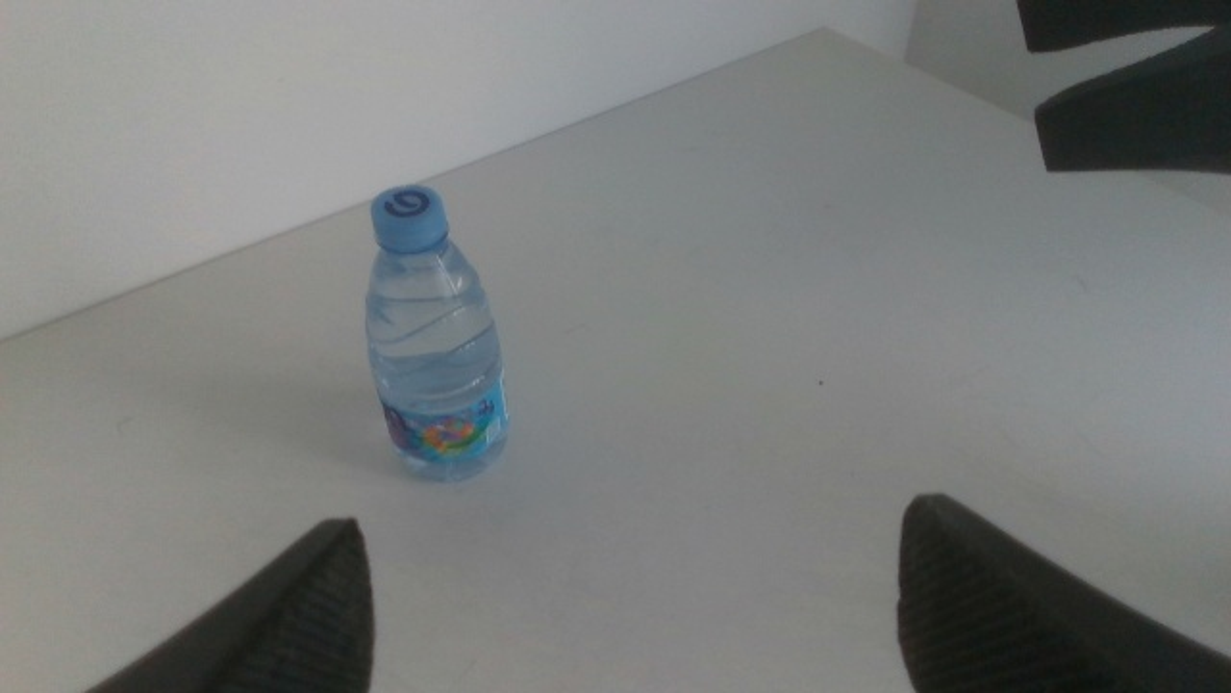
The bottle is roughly 0.060 m across.
